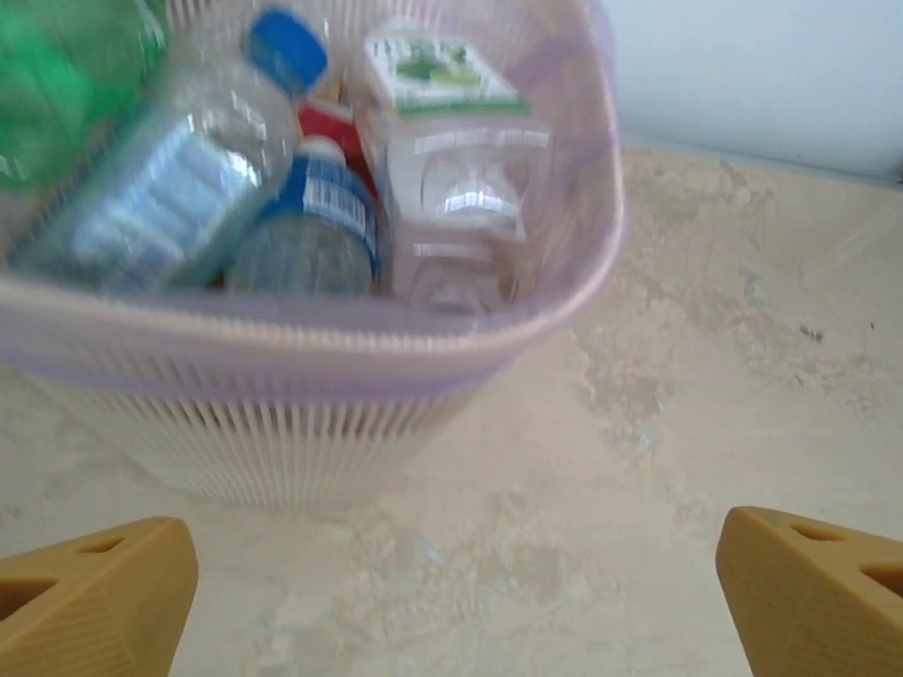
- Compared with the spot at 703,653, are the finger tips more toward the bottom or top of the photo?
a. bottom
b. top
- b
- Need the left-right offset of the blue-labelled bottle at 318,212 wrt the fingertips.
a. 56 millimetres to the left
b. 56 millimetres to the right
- a
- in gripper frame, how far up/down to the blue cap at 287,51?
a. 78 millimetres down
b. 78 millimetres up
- b
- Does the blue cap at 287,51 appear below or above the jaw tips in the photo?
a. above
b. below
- a
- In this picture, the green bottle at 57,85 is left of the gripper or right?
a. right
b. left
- b
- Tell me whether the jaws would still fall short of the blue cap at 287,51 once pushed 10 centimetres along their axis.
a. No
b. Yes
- b
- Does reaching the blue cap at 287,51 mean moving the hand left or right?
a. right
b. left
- b
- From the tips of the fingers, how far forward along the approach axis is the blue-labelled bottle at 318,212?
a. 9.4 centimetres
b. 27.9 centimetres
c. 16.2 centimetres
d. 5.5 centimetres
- c
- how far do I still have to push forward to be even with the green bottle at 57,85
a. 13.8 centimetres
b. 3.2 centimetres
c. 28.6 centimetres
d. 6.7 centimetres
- a
